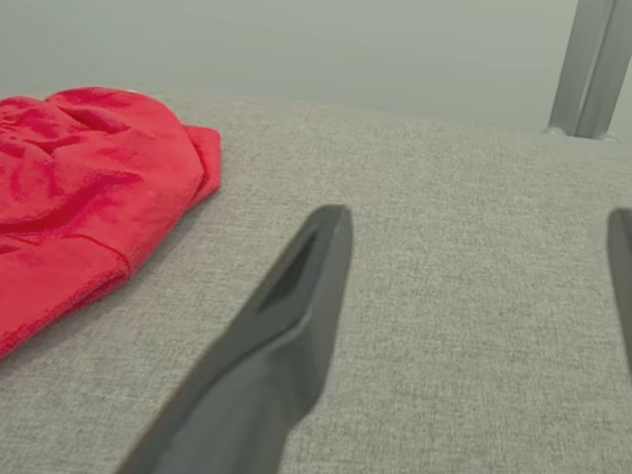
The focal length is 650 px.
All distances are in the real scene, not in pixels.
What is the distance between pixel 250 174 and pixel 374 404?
0.17 metres

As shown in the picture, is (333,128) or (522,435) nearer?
(522,435)

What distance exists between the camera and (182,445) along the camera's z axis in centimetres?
7.0

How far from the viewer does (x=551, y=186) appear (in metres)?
0.36

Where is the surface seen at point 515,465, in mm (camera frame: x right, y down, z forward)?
(68, 79, 216)

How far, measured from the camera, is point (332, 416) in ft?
0.77

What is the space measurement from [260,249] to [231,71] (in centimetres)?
51.5

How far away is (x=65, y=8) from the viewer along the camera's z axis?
2.529 ft

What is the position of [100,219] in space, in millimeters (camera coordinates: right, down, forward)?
(-86, -8, 289)

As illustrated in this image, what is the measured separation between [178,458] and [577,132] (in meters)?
0.77

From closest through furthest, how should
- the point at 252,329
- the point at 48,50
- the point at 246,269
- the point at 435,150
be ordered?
the point at 252,329
the point at 246,269
the point at 435,150
the point at 48,50

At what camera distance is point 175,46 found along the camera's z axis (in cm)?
77.4

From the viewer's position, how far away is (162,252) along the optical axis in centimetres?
30.8

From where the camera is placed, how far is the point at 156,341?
0.27 m

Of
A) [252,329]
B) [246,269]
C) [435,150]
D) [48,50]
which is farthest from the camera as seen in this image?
[48,50]

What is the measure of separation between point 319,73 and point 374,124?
0.35 metres

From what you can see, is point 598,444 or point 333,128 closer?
point 598,444

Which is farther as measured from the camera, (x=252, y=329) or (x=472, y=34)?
(x=472, y=34)

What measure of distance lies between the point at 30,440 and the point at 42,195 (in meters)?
0.11

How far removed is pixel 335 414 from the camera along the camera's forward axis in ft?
0.77

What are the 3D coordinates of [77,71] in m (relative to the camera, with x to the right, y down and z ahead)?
(-0.274, -0.197, 0.815)

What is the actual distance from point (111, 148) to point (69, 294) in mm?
81

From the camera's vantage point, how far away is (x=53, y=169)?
0.30 metres
